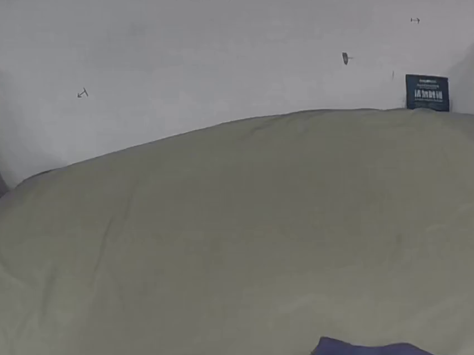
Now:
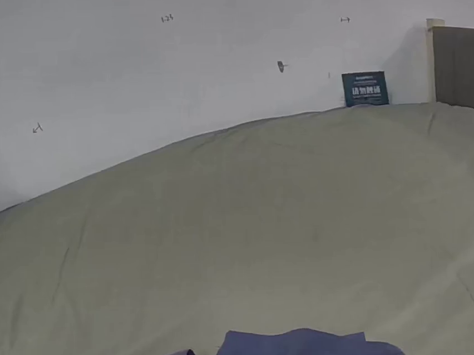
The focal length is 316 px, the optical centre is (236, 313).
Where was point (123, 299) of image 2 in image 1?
[178, 283]
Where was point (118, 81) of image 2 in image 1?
[174, 54]
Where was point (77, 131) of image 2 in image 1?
[124, 100]
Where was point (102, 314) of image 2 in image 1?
[152, 298]
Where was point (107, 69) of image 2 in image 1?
[163, 40]
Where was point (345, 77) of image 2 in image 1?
[409, 78]
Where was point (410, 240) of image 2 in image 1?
out of view
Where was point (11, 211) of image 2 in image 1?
[48, 177]
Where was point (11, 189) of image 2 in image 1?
[49, 154]
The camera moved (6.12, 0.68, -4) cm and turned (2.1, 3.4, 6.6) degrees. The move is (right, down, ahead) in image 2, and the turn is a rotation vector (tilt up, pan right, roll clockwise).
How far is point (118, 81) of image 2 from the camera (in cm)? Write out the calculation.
Match in image 1: (174, 54)
Lens distortion: too large to triangulate
Estimated depth ≈ 89.9 cm
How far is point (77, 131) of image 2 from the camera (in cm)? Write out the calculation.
Match in image 1: (124, 100)
Lens distortion: too large to triangulate
Estimated depth ≈ 101.3 cm
